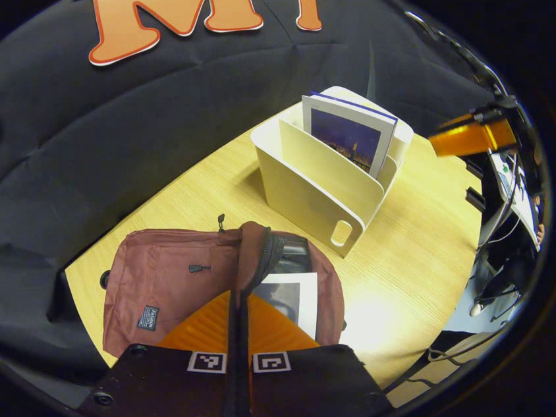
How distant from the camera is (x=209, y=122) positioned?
46.1cm

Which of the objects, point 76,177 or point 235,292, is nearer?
point 235,292

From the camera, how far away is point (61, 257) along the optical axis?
11.90 inches

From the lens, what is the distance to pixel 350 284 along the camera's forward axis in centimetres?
35.7

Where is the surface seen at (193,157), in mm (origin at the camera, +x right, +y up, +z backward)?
(-221, 159, -514)

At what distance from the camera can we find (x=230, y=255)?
324mm

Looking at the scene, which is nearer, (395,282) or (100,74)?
(100,74)

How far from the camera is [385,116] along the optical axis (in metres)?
0.268

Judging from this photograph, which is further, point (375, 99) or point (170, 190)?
point (375, 99)

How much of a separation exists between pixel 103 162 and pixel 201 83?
27.0cm

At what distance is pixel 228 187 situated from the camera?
0.513m

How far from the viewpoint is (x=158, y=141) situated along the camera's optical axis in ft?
1.218

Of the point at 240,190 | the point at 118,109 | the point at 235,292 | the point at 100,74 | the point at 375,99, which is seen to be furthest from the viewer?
the point at 375,99

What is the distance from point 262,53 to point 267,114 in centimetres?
25.6

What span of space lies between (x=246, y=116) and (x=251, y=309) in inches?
23.18

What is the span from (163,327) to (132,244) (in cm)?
17.0

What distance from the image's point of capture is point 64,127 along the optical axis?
17.3 cm

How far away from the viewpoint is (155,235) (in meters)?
0.308

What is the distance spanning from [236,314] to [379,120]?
32.1 centimetres

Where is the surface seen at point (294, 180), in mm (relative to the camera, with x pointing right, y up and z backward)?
(27, 49, -332)

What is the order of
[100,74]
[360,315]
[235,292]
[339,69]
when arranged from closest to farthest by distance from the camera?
[235,292] → [100,74] → [360,315] → [339,69]

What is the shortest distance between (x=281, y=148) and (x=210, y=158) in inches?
10.00

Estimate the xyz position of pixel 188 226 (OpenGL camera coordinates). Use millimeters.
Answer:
(-201, -46, -444)
